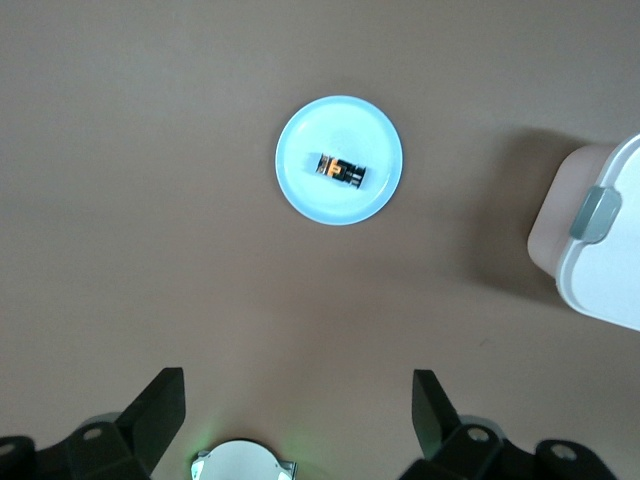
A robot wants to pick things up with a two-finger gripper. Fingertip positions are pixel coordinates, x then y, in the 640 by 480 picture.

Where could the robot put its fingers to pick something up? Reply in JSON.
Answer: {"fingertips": [[366, 148], [402, 131]]}

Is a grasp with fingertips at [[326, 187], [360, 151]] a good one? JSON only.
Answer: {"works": true}

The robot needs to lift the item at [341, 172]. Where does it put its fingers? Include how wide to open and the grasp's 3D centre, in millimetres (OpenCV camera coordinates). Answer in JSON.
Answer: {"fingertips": [[334, 184], [346, 153]], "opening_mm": 48, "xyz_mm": [26, -111, 576]}

